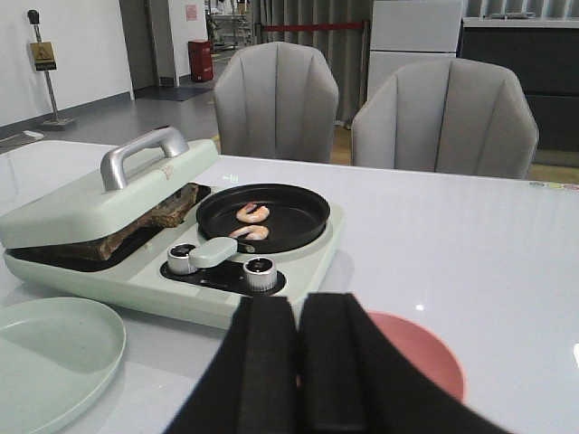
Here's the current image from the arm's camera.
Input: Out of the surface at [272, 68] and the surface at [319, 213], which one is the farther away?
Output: The surface at [272, 68]
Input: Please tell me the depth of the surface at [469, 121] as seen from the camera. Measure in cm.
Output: 123.7 cm
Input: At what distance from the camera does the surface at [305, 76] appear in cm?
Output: 174.8 cm
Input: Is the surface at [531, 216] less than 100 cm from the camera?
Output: Yes
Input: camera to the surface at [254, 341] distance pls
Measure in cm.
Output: 9.2 cm
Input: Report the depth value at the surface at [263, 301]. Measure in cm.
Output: 10.9 cm
